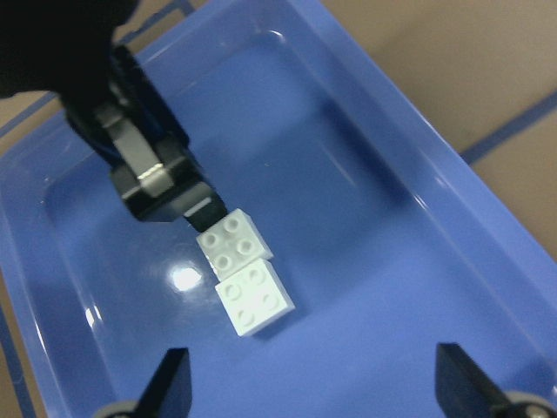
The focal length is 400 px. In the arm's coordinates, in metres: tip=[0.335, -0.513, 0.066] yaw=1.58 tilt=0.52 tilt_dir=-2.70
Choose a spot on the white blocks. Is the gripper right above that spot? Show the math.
White blocks: at (244, 272)
Going straight down, the gripper lands at: (332, 355)
Gap right in the picture ≈ -0.044 m
Gap up in the picture ≈ 0.045 m
Picture right, in the arm's axes = (cos(yaw), sin(yaw)) = (cos(1.58), sin(1.58)) = (-0.009, 1.000)
Picture up, in the arm's axes = (-sin(yaw), cos(yaw)) = (-1.000, -0.009)
Move = gap right × picture right + gap up × picture up = -0.044 × (-0.009, 1.000) + 0.045 × (-1.000, -0.009) = (-0.045, -0.044) m
Goal = tip + move = (0.335, -0.513) + (-0.045, -0.044) = (0.290, -0.557) m
Length of the move = √((-0.045)² + (-0.044)²) = 0.063 m
Lined up (within 0.02 m)? 0.063 ≥ 0.02, so no
